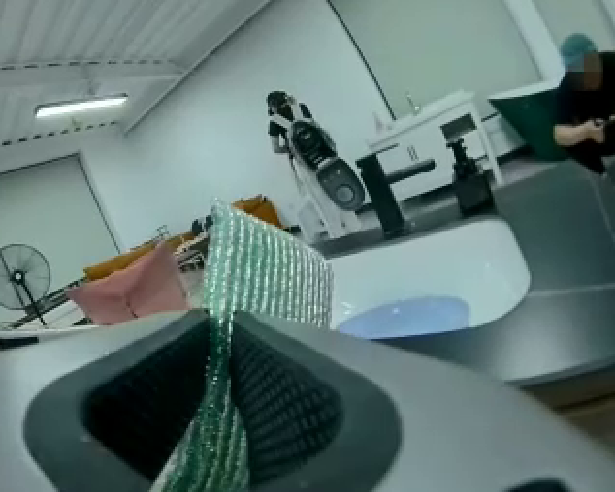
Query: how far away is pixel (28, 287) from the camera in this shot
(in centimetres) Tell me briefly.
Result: The range from the camera to pixel (28, 287) is 250 cm.
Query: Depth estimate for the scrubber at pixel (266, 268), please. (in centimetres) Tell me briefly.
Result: The scrubber at pixel (266, 268) lies at roughly 13 cm from the camera.
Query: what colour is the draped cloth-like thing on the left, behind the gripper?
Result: pink
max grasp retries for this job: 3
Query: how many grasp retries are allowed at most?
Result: 3 retries
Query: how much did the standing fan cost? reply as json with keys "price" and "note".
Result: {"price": null, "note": "can't tell the price from the photo"}
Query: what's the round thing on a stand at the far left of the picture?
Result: a fan
